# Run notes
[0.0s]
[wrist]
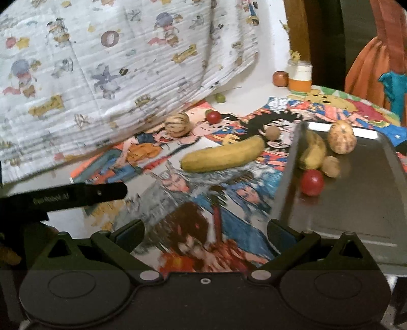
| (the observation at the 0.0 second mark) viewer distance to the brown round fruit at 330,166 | 8.3 inches |
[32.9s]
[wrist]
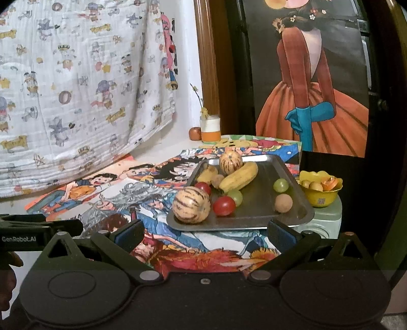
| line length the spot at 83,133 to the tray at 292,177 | 19.5 inches |
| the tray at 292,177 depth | 12.8 inches |
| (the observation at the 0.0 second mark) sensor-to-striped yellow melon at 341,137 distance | 9.0 inches |
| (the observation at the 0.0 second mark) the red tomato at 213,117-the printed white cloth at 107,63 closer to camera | The printed white cloth |
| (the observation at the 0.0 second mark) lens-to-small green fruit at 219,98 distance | 19.5 inches |
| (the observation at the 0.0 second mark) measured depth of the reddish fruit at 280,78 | 22.1 inches |
